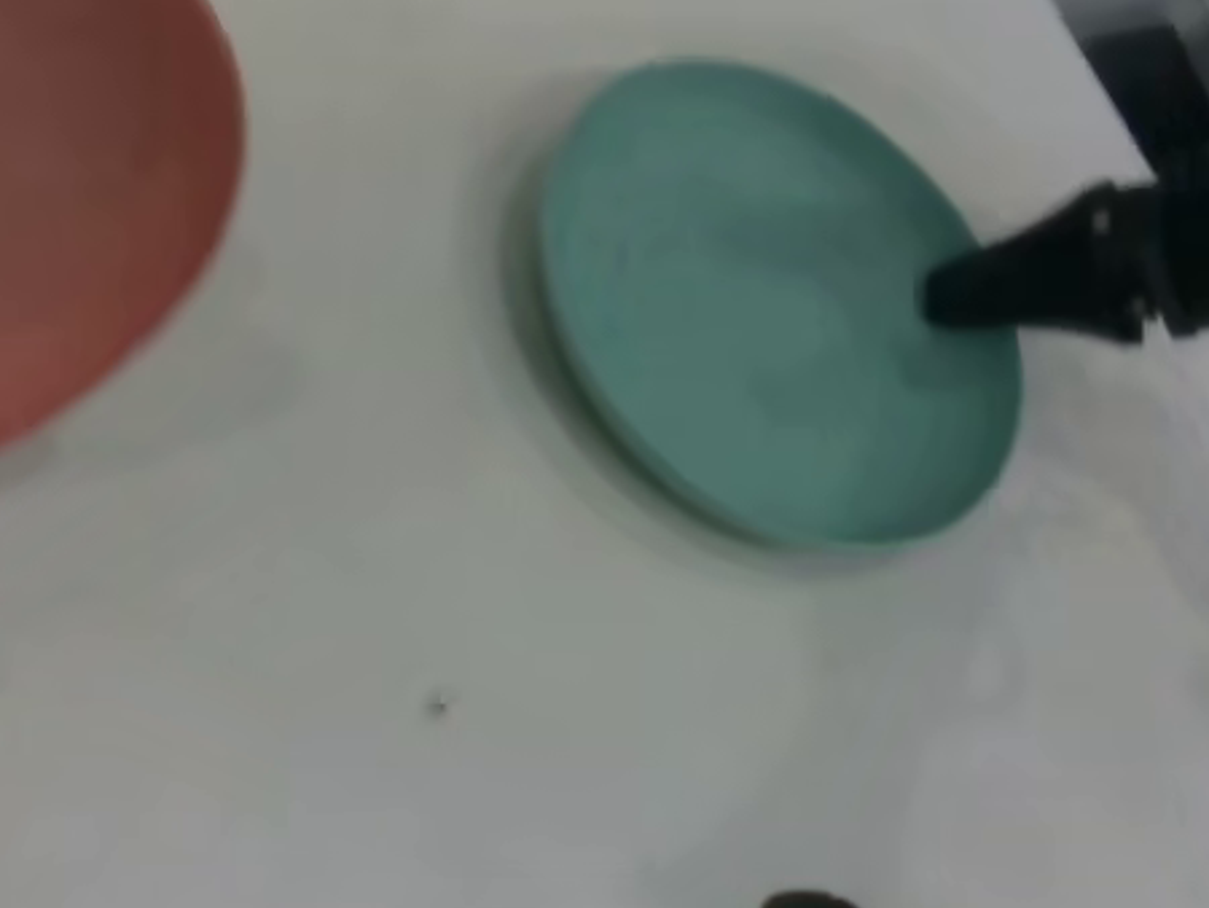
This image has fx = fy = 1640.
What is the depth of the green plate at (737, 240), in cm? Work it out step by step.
Physical size ≈ 19.1 cm
Opposite edges: (581, 118), (970, 507)
Apparent size = √((970 - 581)² + (507 - 118)²) = 550 px
Depth = focal length · physical size / apparent size = 1640 · 19.1 / 550 = 57.0 cm
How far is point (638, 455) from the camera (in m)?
0.524
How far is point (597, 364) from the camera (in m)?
0.531
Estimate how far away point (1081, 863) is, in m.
0.566
